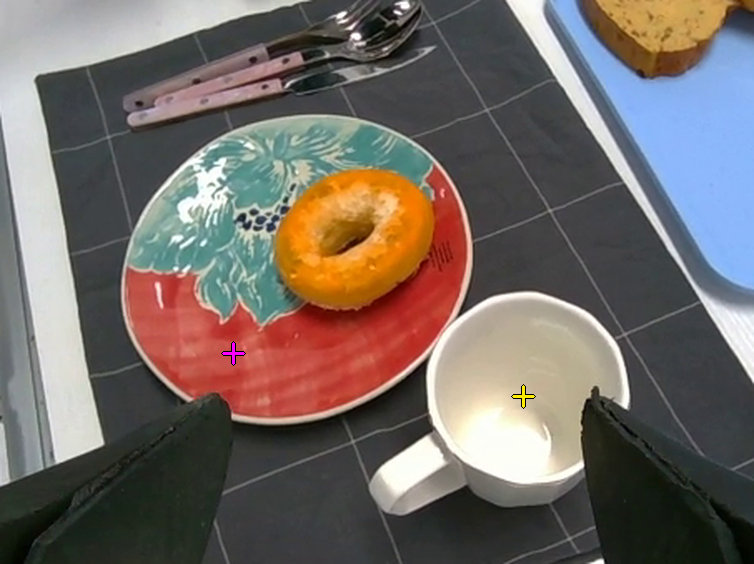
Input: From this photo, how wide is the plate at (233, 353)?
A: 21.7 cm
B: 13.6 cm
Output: A: 21.7 cm
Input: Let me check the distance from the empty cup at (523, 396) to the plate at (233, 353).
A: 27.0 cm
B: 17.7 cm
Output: B: 17.7 cm
